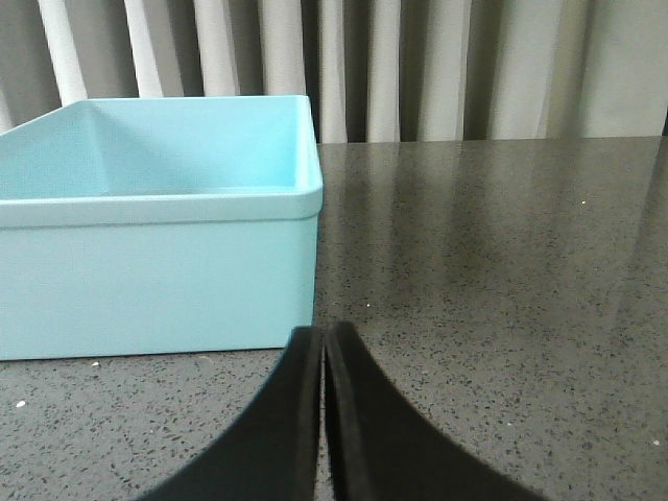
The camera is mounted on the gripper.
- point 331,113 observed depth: 76 cm
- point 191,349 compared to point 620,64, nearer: Point 191,349
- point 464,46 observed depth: 71 cm
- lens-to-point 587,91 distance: 77 cm
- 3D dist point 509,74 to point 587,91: 13 cm
